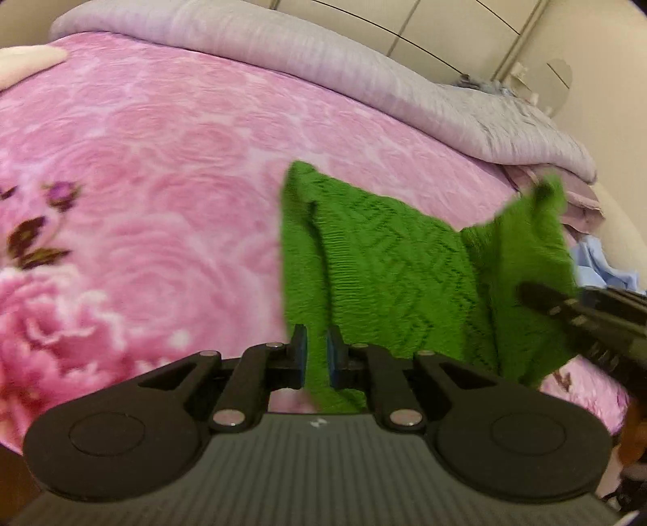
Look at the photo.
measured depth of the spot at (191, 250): 221 mm
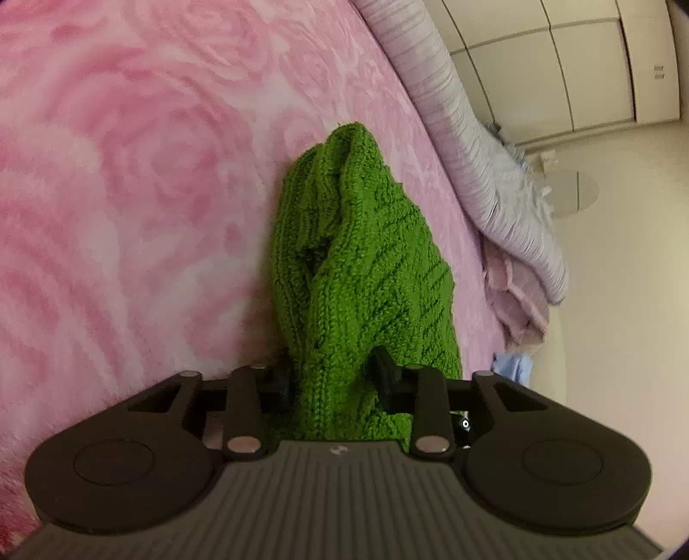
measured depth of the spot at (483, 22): 1277 mm
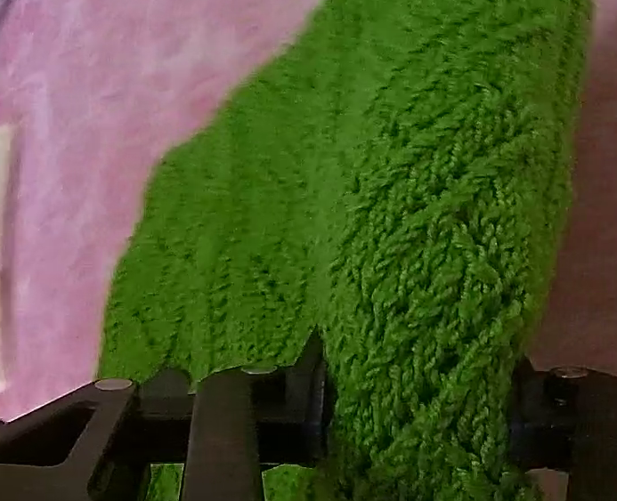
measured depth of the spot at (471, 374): 101 mm
